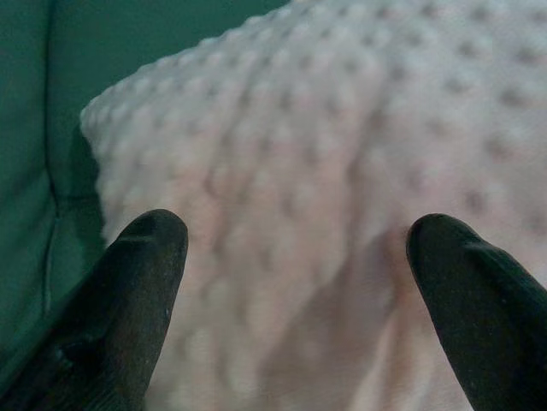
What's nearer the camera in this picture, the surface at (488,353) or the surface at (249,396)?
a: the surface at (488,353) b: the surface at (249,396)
a

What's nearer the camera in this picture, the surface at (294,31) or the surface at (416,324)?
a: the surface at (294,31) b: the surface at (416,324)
b

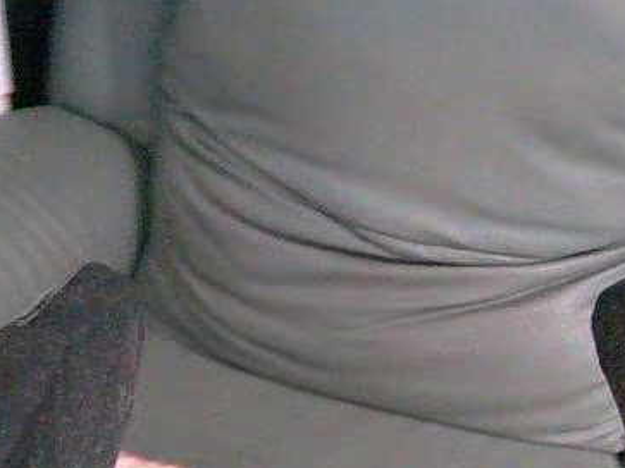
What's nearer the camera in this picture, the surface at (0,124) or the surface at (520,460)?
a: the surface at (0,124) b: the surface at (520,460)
b

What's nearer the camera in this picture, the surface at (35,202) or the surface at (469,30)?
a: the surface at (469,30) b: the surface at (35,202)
a

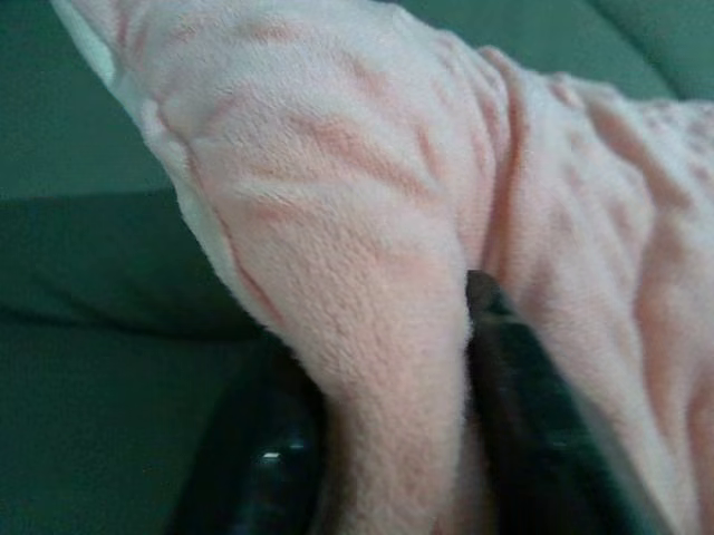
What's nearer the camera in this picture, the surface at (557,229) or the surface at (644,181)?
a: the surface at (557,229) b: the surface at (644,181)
a

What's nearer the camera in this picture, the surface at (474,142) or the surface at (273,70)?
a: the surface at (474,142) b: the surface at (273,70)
b

